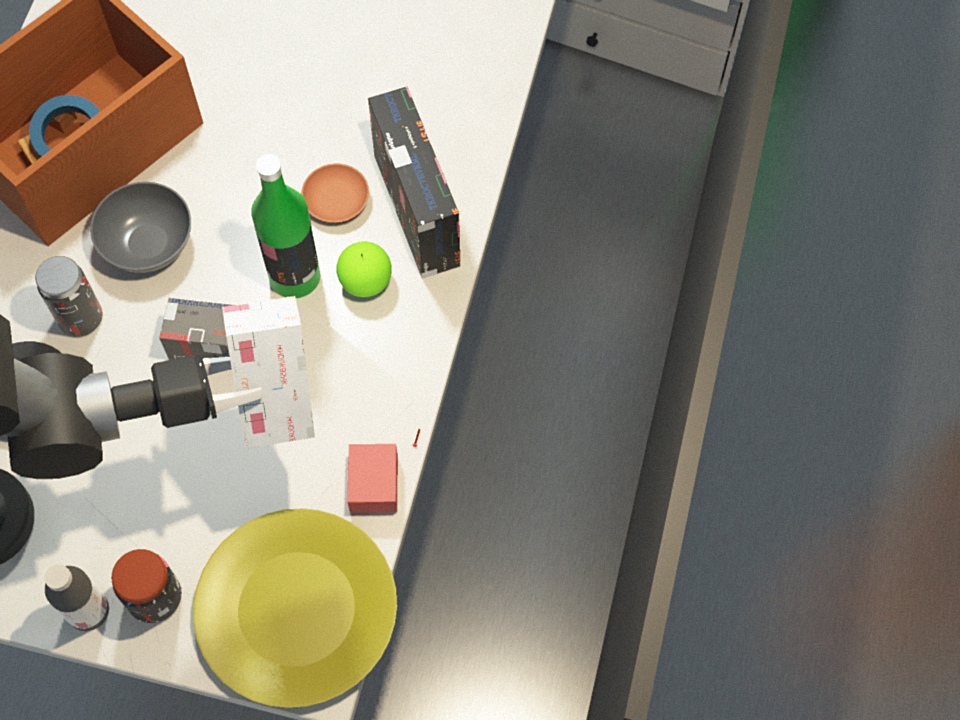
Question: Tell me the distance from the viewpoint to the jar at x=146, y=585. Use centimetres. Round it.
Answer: 186 cm.

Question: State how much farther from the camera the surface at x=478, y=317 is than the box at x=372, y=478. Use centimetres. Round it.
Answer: 119 cm.

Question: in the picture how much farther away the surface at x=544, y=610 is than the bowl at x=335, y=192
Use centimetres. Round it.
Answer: 70 cm.

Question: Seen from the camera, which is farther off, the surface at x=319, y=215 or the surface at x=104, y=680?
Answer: The surface at x=104, y=680.

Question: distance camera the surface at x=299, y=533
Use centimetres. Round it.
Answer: 199 cm.

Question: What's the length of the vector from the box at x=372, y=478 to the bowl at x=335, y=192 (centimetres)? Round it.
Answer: 47 cm.

